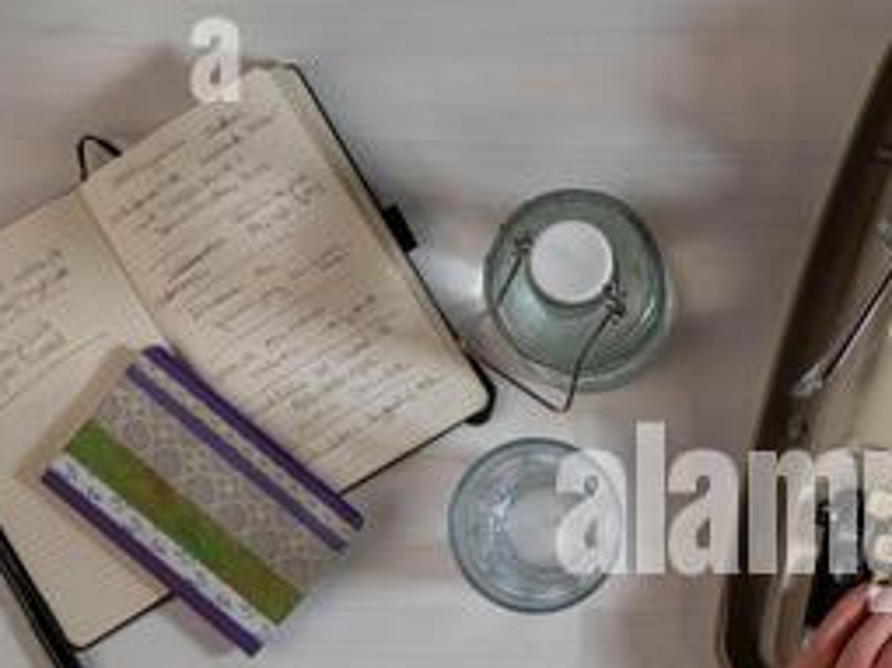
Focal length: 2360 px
[request] Can you tell how far the typewriter case at pixel (865,267) is from the camera (centimeters)?
[reply] It's about 117.5 centimetres away.
[request] Estimate how far the notebook cover at pixel (204,498) lies from the typewriter case at pixel (865,267) in the physical scene. [centimeters]
[reply] About 35.2 centimetres, straight-line.
[request] Give the depth of point (869,561) relative to the camera. [centimeters]
[reply] Maybe 117.8 centimetres.
[request] Does point (652,54) sit beyond the 300 centimetres mark from the camera?
[reply] Nope
[request] Distance of point (215,610) from the lens (centimeters)?
[reply] It's roughly 119.0 centimetres from the lens.
